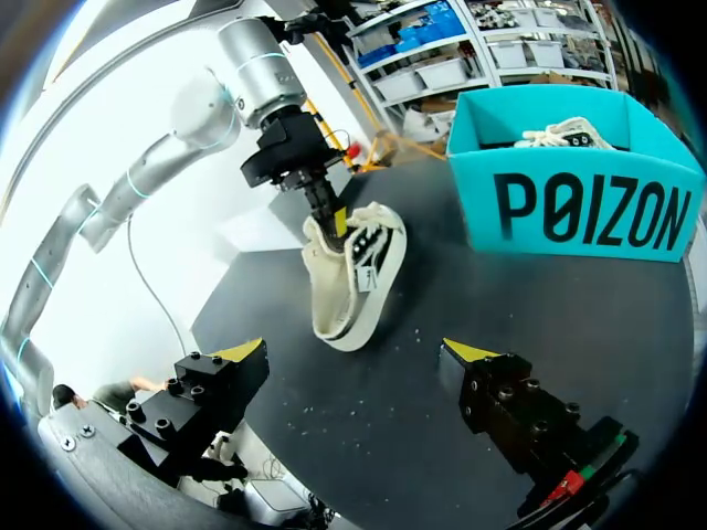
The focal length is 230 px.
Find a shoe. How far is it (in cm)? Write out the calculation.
Pixel: (351, 281)
Edges: (350, 218), (368, 339)
Span in the image = sqrt((368 - 350)**2 + (339 - 218)**2) = 122 px
True span ~ 16.8 cm
Depth = focal length * true span / span in the image = 230 * 16.8 / 122 = 31.7 cm
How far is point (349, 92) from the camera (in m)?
1.910
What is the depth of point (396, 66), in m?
2.008
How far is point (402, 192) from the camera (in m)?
0.499
